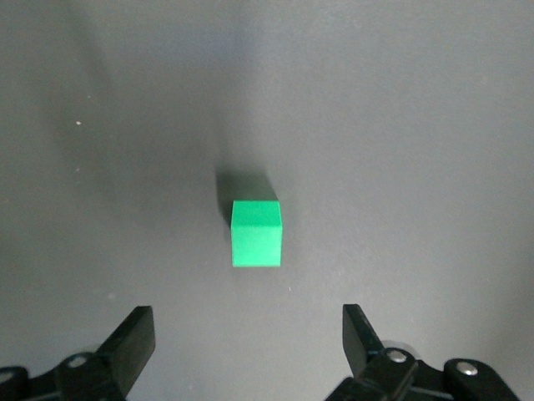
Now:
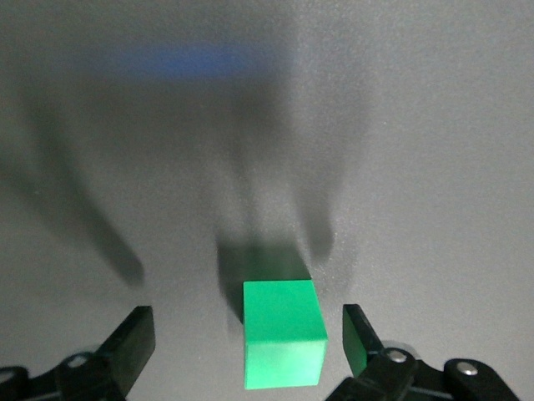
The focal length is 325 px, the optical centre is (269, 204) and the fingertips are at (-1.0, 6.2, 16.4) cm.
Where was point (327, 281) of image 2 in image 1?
[288, 202]
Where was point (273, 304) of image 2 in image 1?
[252, 212]
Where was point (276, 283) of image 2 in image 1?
[255, 202]
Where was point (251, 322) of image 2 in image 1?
[235, 219]
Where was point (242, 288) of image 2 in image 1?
[232, 205]
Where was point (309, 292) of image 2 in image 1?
[275, 206]
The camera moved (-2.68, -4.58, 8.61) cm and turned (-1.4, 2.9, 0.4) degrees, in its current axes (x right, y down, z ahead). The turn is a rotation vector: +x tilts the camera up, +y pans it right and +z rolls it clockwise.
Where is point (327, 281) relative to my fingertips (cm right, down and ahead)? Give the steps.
In image 1: (288, 202)
Lens distortion: small
With the camera's turn undone = (288, 202) rotated by (1.4, -2.9, -0.4) degrees = (271, 194)
Parallax in y = 194 - 281 = -87 px
Pixels from centre = 194 - 204 = -10 px
Depth = (focal length × move down - pixels from centre × move ahead) / parallax = (325 × (-4.58) - (-10) × 8.61) / (-87) = (-1488.5 - (-86.1)) / (-87) = -1402.4 / (-87) = 16.1 cm
Right of the camera = (x - centre x) × depth / focal length = (327 - 269) × 16.1 / 325 = 2.9 cm
Down from the camera = (y - centre y) × depth / focal length = (281 - 204) × 16.1 / 325 = 3.8 cm
Offset = (right, down, depth) - fingertips = (2.9, 3.8, 16.1) - (-1.0, 6.2, 16.4) = (3.9, -2.4, -0.3) cm
Between the fingers? no
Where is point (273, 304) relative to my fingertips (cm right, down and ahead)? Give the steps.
In image 1: (252, 212)
Lens distortion: small
With the camera's turn undone = (252, 212) rotated by (1.4, -2.9, -0.4) degrees = (235, 204)
Parallax in y = 204 - 304 = -100 px
Pixels from centre = 204 - 204 = 0 px
Depth = (focal length × move down - pixels from centre × move ahead) / parallax = (325 × (-4.58) - 0 × 8.61) / (-100) = (-1488.5 - 0) / (-100) = -1488.5 / (-100) = 14.9 cm
Right of the camera = (x - centre x) × depth / focal length = (273 - 269) × 14.9 / 325 = 0.2 cm
Down from the camera = (y - centre y) × depth / focal length = (304 - 204) × 14.9 / 325 = 4.6 cm
Offset = (right, down, depth) - fingertips = (0.2, 4.6, 14.9) - (-1.0, 6.2, 16.4) = (1.2, -1.6, -1.5) cm
Between the fingers? maybe
